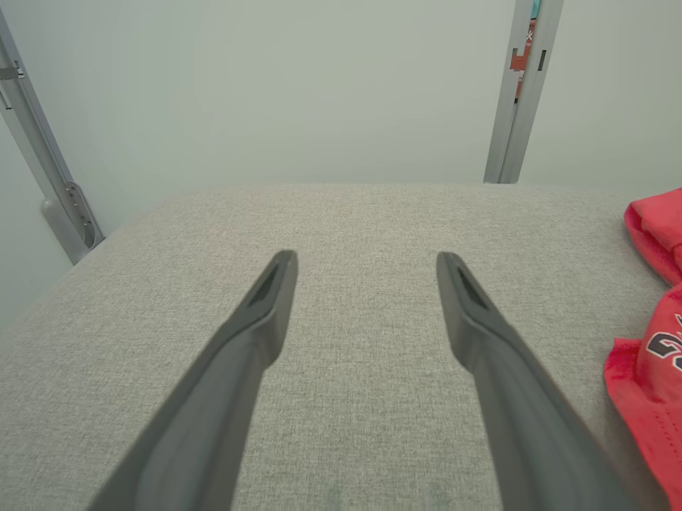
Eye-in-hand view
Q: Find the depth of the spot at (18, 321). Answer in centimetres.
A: Looks like 28.9 cm.
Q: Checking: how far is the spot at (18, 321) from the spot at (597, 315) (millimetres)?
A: That's roughly 454 mm.
